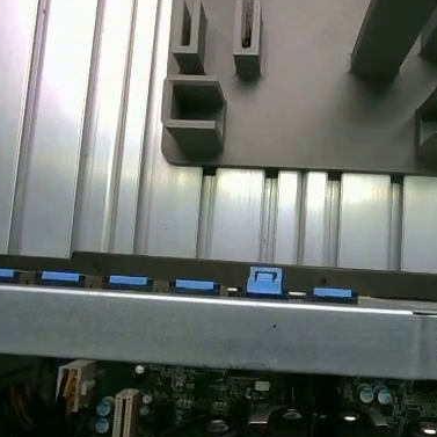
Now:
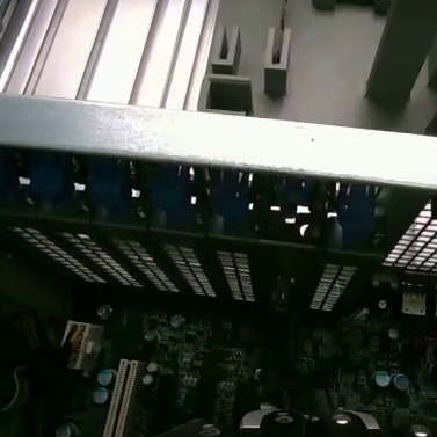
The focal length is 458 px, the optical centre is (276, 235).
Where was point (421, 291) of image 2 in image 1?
hidden
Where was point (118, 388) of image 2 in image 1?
[118, 416]
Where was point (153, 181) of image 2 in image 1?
hidden
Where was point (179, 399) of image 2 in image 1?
[176, 421]
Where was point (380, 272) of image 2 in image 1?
hidden
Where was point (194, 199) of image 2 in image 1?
hidden
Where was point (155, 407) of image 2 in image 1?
[155, 430]
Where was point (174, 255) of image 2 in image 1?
hidden
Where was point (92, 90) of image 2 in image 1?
[44, 83]
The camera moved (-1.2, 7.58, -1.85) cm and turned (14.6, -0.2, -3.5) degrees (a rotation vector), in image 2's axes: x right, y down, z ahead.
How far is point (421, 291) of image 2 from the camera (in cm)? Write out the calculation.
Match in image 1: hidden, so can't triangulate
Estimated depth ≈ 24.6 cm
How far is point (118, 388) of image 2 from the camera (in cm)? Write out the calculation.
Match in image 1: (118, 416)
Lens distortion: small
With the camera's turn undone = (118, 416) rotated by (-14.6, 0.2, 3.5) degrees = (80, 557)
Disparity in y = 557 − 388 = 169 px
Pixels from centre = 557 − 235 = 322 px
Depth = (focal length × move down − pixels from centre × move ahead) / disparity = (458 × 7.58 − 322 × (-1.85)) / 169 = (3471.64 − (-595.7)) / 169 = 4067.34 / 169 = 24.1 cm
